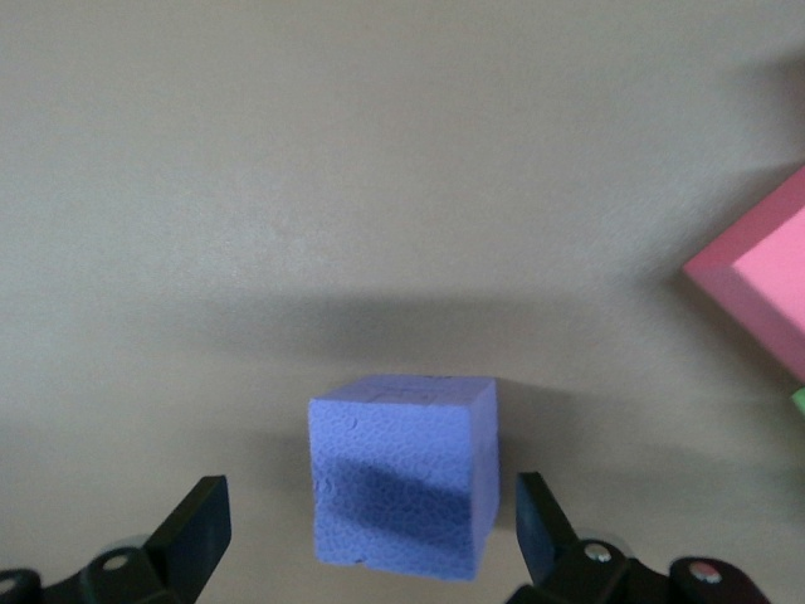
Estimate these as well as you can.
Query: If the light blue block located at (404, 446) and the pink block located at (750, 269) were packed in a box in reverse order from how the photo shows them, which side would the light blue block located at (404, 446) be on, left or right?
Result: right
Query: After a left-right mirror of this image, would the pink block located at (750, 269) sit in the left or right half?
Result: left
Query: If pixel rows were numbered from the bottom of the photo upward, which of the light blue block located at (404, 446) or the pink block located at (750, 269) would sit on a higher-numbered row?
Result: the pink block
